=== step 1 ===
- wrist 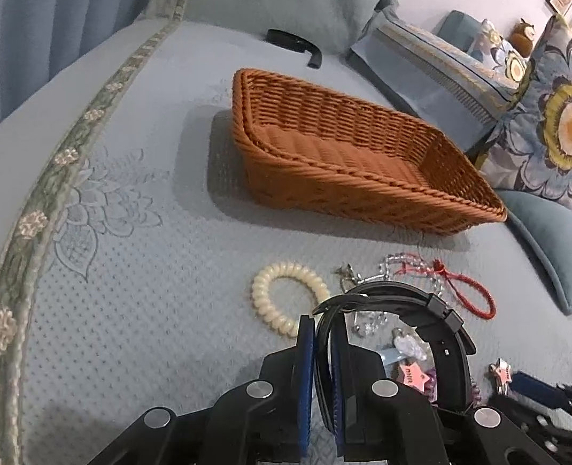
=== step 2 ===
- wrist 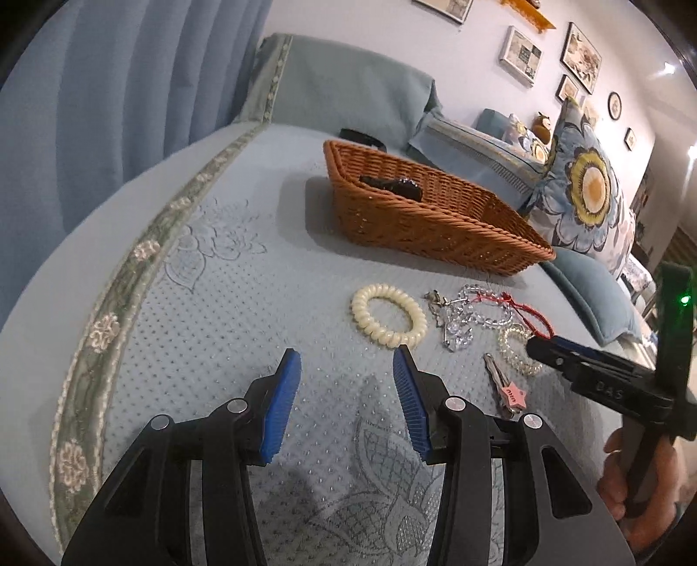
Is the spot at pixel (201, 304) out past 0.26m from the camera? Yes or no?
No.

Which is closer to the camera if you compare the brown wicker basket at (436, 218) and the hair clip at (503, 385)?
The hair clip.

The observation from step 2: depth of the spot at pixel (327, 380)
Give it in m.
Around 0.136m.

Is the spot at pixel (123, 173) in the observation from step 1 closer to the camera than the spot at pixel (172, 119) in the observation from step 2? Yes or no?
Yes.

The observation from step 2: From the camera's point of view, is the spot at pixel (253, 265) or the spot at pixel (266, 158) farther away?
The spot at pixel (266, 158).

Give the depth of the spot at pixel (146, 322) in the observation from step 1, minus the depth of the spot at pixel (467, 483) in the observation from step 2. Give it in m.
0.123m.

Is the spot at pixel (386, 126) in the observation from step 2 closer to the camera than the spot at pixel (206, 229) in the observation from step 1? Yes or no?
No.

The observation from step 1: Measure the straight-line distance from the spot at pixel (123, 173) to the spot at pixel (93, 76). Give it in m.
Around 0.269m.

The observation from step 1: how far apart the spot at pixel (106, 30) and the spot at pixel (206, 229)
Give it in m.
Around 0.761m.

